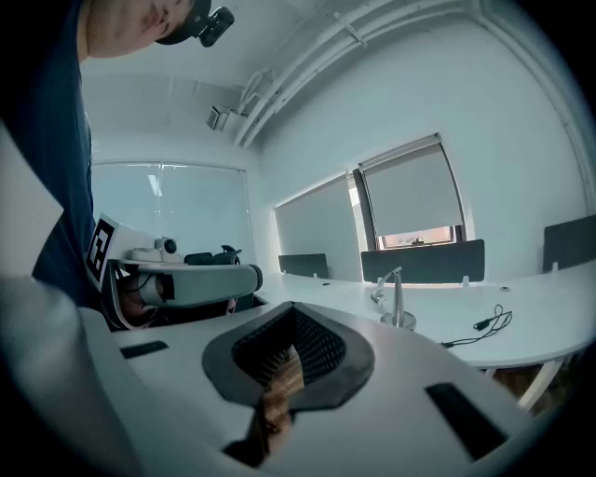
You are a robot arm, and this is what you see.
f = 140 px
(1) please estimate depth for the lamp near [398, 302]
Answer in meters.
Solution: About 0.449 m
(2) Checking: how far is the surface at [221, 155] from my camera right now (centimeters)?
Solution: About 172.6 cm
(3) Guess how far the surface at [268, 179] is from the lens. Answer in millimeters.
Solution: About 1984 mm
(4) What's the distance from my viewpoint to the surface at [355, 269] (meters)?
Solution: About 1.242 m
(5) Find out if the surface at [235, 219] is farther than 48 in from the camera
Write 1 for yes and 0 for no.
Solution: 1
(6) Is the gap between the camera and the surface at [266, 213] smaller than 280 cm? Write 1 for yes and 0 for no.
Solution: 1
